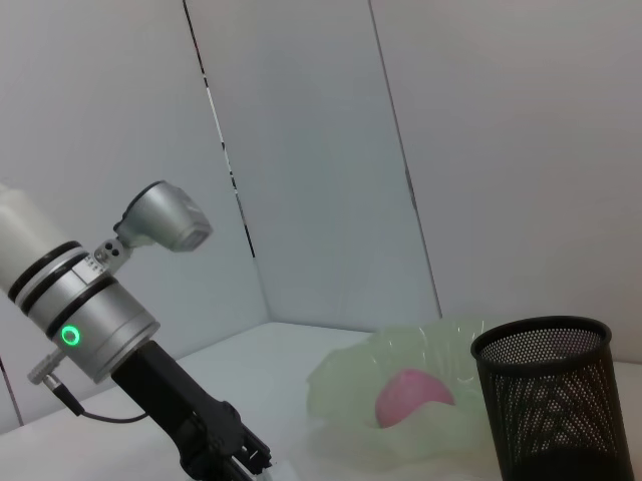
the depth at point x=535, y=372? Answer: 35.1 cm.
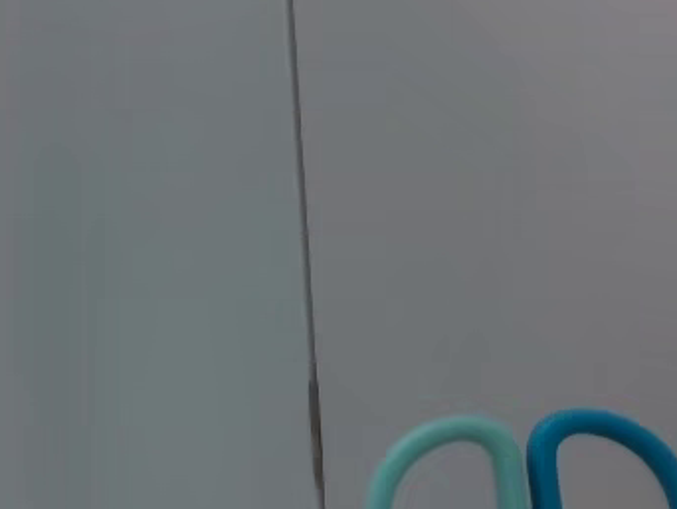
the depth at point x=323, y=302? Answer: 48.6 cm.
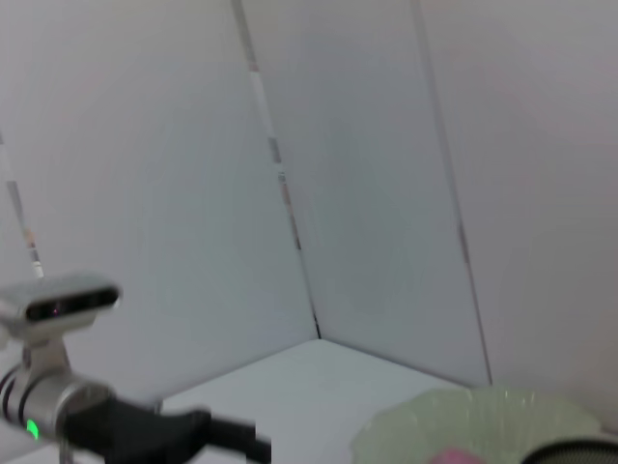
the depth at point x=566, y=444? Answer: 39.8 cm.
